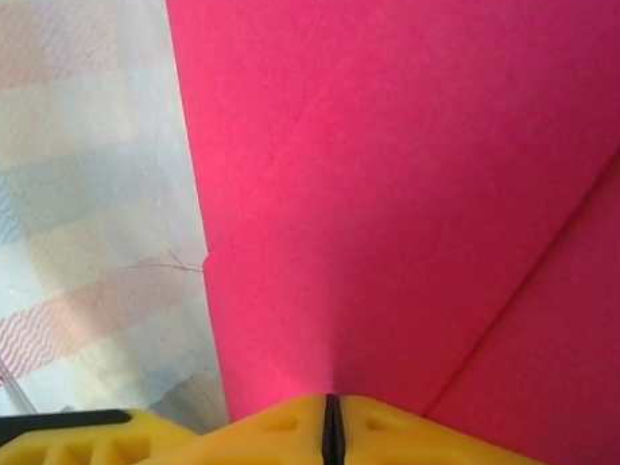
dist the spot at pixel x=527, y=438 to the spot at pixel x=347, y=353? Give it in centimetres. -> 3.0 cm
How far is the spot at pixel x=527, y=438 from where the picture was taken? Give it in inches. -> 2.5 in
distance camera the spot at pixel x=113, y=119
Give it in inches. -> 5.0 in
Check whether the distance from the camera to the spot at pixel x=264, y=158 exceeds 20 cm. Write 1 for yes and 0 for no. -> 0
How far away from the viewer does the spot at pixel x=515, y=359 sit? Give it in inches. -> 2.4 in
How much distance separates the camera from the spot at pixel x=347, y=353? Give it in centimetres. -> 8.5 cm
